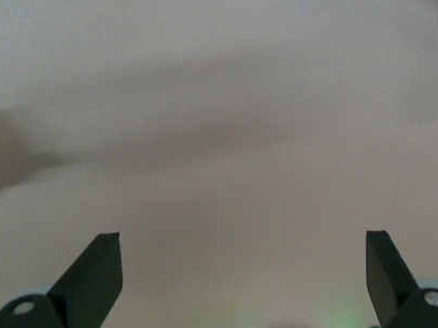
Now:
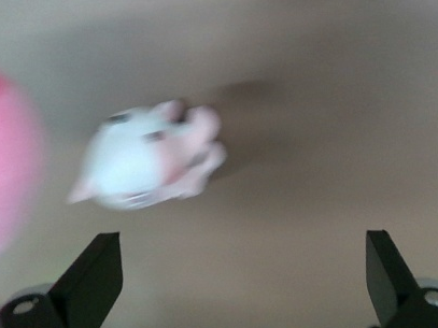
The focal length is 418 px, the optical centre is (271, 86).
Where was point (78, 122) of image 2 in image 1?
out of view
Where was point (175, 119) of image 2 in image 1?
out of view
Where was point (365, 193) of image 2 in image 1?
[121, 199]
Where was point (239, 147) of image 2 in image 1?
[6, 169]
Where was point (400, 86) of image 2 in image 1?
[138, 104]
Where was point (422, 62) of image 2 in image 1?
[152, 84]
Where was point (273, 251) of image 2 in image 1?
[46, 268]
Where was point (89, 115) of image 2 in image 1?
out of view
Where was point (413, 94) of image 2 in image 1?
[149, 110]
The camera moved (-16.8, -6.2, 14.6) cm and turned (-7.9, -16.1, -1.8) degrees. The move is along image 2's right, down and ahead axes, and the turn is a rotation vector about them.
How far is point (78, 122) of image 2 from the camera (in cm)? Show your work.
In image 1: out of view, so can't triangulate
Depth by eye ≈ 64.6 cm
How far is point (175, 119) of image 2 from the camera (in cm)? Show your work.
In image 1: out of view, so can't triangulate
Depth by eye ≈ 57.3 cm
